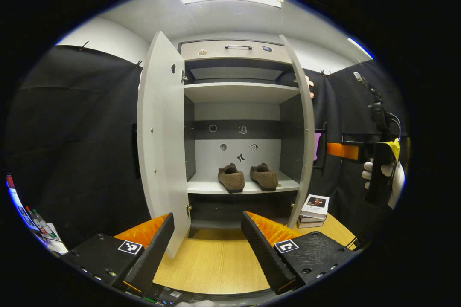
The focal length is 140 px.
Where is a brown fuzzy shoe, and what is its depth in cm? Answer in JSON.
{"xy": [230, 176], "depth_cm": 48.1}
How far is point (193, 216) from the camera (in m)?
0.57
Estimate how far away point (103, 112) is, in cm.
63.3
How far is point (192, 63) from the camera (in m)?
0.45
